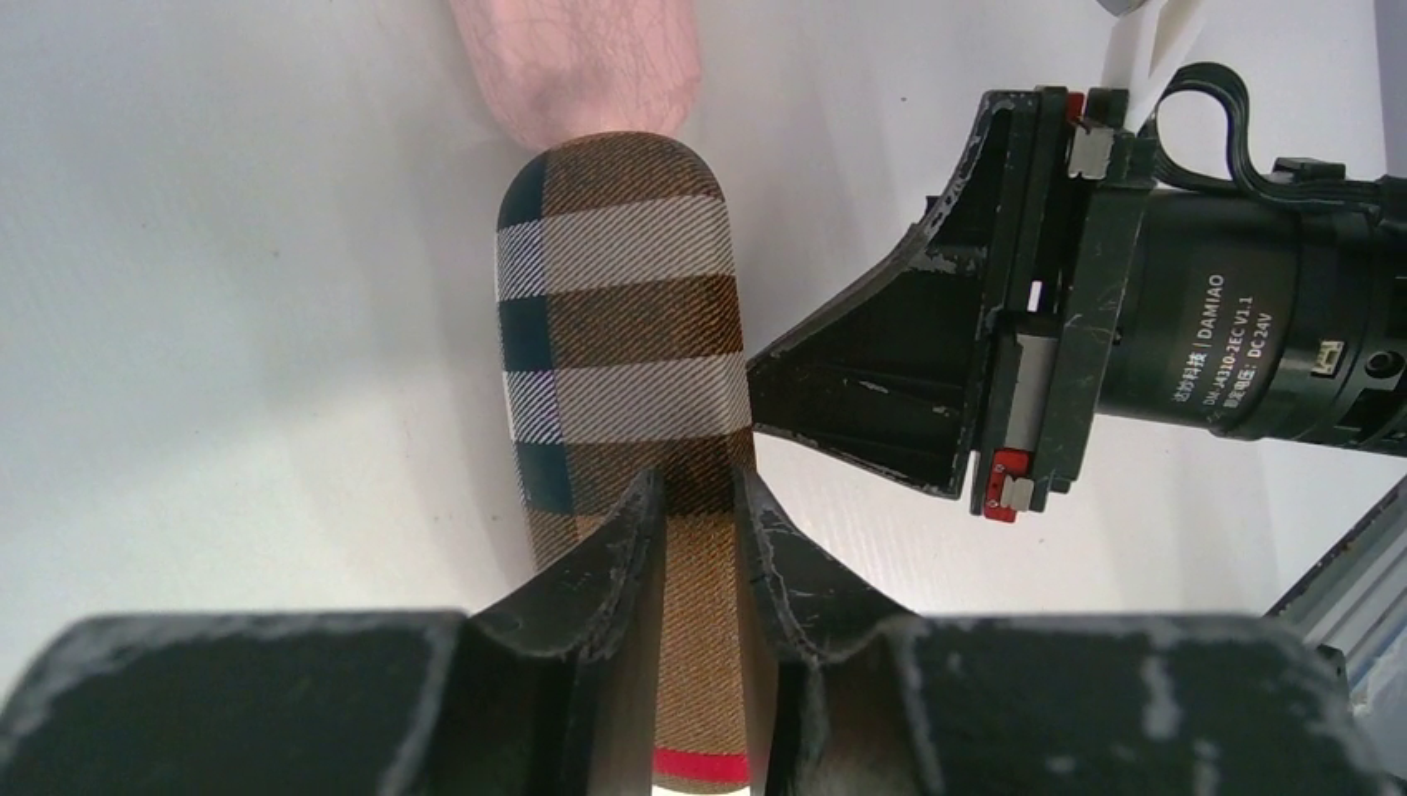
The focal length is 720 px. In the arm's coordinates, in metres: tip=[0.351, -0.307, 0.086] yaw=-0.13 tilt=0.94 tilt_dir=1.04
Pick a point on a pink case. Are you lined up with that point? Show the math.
Pink case: at (583, 62)
Spot straight below the gripper: (698, 487)
Gap right in the image ~ -0.012 m
Gap up in the image ~ 0.098 m
Image right, in the arm's axes = (cos(yaw), sin(yaw)) = (cos(-0.13), sin(-0.13)) = (0.992, -0.130)
Image up, in the arm's axes = (-sin(yaw), cos(yaw)) = (0.130, 0.992)
Move = gap right * image right + gap up * image up = -0.012 * (0.992, -0.130) + 0.098 * (0.130, 0.992) = (0.001, 0.099) m
New position = tip + move = (0.351, -0.307) + (0.001, 0.099) = (0.352, -0.208) m
Distance to move = sqrt(0.001**2 + 0.099**2) = 0.099 m
Lined up (within 0.02 m)? 0.099 >= 0.02, so no
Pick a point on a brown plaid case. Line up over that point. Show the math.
Brown plaid case: at (618, 286)
Spot straight below the gripper: (698, 487)
Gap right in the image ~ -0.015 m
Gap up in the image ~ 0.040 m
Image right, in the arm's axes = (cos(yaw), sin(yaw)) = (cos(-0.13), sin(-0.13)) = (0.992, -0.130)
Image up, in the arm's axes = (-sin(yaw), cos(yaw)) = (0.130, 0.992)
Move = gap right * image right + gap up * image up = -0.015 * (0.992, -0.130) + 0.040 * (0.130, 0.992) = (-0.010, 0.042) m
New position = tip + move = (0.351, -0.307) + (-0.010, 0.042) = (0.341, -0.265) m
Distance to move = sqrt((-0.010)**2 + 0.042**2) = 0.043 m
Lined up before the move (within 0.02 m)? 0.043 >= 0.02, so no
